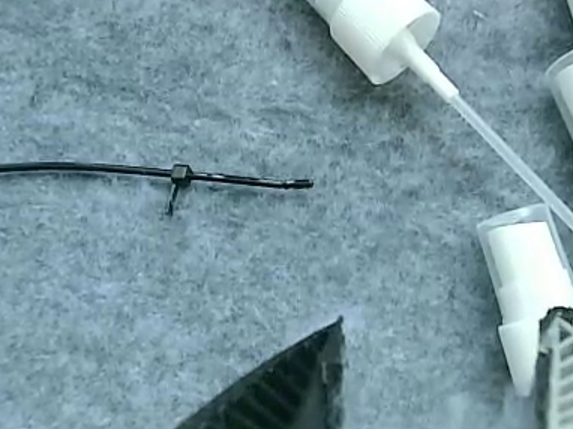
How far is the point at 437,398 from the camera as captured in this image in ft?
0.529

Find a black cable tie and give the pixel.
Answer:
[108, 171]

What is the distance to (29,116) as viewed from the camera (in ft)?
0.634

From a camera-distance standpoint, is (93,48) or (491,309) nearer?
(491,309)

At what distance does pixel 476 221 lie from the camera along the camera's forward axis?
0.167 m

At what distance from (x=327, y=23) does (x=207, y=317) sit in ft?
0.262

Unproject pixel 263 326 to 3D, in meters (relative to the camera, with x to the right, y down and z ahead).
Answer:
(-0.006, 0.028, 0.172)

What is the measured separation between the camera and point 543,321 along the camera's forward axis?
0.128 m

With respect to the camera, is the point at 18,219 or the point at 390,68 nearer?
the point at 390,68

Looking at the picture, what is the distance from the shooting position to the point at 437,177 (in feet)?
0.558

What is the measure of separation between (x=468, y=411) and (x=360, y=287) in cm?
4.0

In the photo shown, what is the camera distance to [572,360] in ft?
0.364

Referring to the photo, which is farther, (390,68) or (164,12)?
(164,12)

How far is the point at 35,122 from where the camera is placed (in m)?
0.193

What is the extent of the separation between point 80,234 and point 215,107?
4.9 centimetres

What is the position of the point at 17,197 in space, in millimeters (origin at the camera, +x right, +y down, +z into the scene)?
(-71, -4, 190)

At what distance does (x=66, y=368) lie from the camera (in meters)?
0.179

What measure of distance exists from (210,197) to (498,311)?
0.260ft
